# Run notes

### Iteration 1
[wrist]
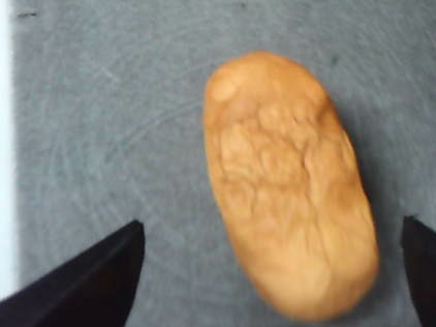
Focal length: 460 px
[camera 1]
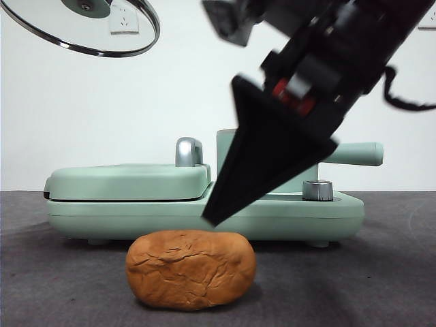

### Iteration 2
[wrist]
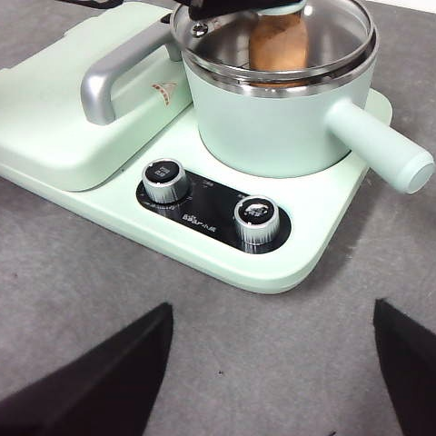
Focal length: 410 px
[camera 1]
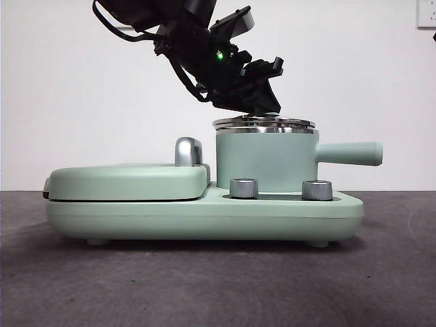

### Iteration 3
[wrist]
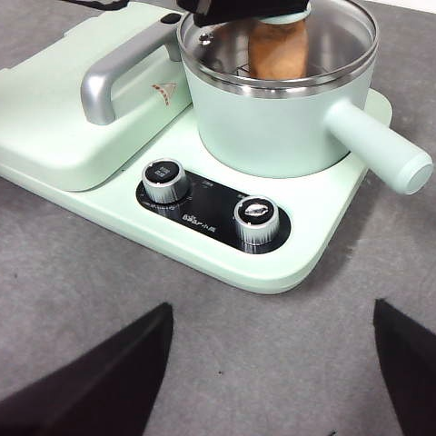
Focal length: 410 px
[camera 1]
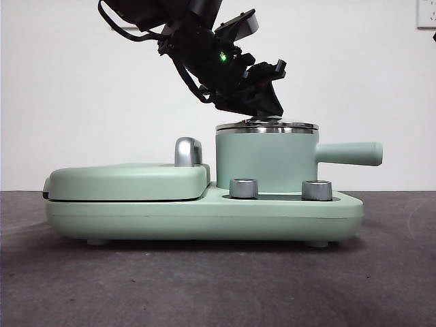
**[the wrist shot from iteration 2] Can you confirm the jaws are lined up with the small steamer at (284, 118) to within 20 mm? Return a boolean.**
False

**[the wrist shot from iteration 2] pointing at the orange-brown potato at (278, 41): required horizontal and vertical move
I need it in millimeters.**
right: 4; up: 84

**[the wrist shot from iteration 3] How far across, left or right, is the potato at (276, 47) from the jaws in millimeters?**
right: 3

